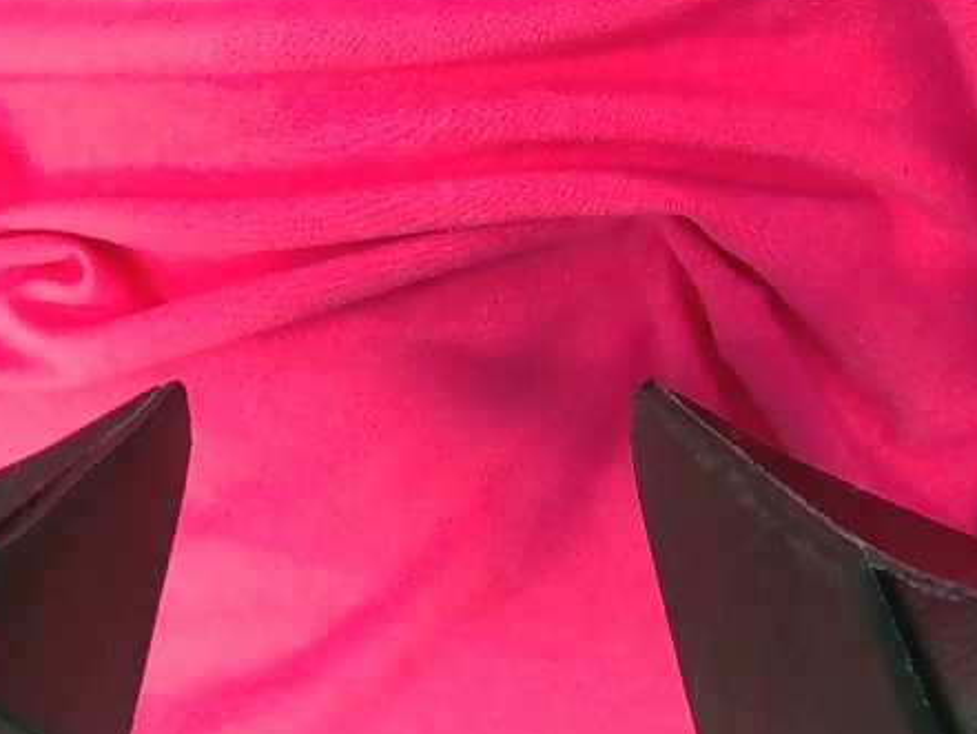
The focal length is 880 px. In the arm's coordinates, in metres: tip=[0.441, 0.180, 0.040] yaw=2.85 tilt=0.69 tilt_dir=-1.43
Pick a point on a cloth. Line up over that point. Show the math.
Cloth: pixel (410, 103)
Going straight down, the gripper lands at: (450, 361)
Offset right in the picture ≈ -0.005 m
Offset up in the picture ≈ 0.050 m
Picture right, in the arm's axes = (cos(yaw), sin(yaw)) = (cos(2.85), sin(2.85)) = (-0.958, 0.287)
Picture up, in the arm's axes = (-sin(yaw), cos(yaw)) = (-0.287, -0.958)
Move = offset right * picture right + offset up * picture up = -0.005 * (-0.958, 0.287) + 0.050 * (-0.287, -0.958) = (-0.010, -0.049) m
Goal = tip + move = (0.441, 0.180) + (-0.010, -0.049) = (0.431, 0.131) m
Distance to move = sqrt((-0.010)^2 + (-0.049)^2) = 0.050 m
Lined up already (within 0.02 m)? 0.050 >= 0.02, so no
